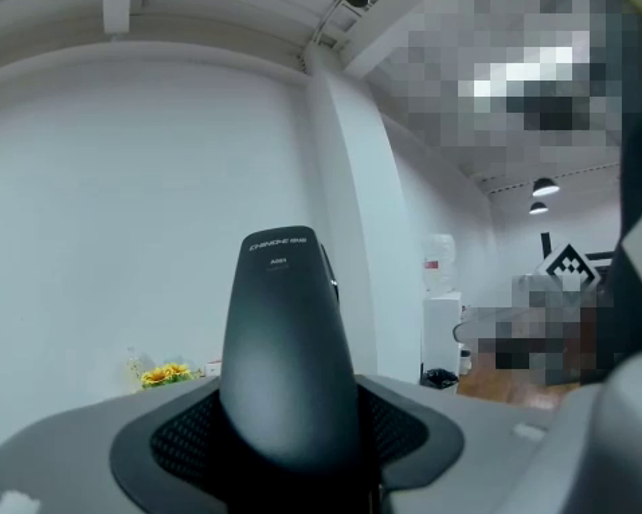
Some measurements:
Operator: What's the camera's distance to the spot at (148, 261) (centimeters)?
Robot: The camera is 62.6 cm from the spot at (148, 261).
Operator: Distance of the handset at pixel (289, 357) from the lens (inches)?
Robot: 3.4 in from the camera.
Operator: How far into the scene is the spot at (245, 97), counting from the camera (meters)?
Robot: It's about 0.956 m away.
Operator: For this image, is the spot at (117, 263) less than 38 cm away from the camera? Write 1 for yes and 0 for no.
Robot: 0
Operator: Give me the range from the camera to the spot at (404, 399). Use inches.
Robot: I'd estimate 2.9 in.
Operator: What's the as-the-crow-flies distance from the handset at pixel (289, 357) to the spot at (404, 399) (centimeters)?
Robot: Around 5.6 cm, point to point.
